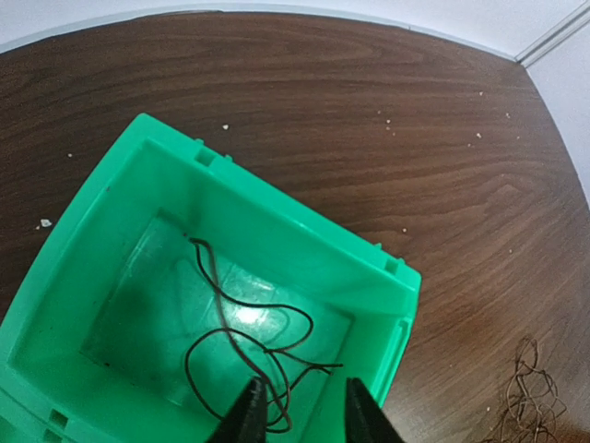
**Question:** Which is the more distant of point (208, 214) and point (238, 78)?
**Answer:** Point (238, 78).

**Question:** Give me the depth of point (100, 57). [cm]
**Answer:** 18.5 centimetres.

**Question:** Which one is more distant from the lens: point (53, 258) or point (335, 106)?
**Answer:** Point (335, 106).

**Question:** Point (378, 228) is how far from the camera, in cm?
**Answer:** 22.6 centimetres.

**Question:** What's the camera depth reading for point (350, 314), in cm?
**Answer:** 19.5 centimetres.

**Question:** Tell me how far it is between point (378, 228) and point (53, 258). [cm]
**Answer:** 20.2 centimetres.

